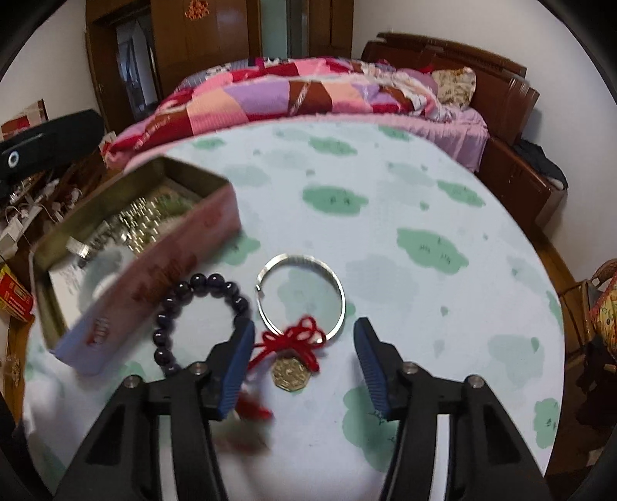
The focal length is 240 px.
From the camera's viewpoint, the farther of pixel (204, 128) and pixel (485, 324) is pixel (204, 128).
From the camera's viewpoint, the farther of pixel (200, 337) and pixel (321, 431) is pixel (200, 337).
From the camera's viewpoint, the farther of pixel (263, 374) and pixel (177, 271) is pixel (177, 271).
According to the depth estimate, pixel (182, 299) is 15.8 centimetres from the camera.
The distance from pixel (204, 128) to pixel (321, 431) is 88.7 centimetres.
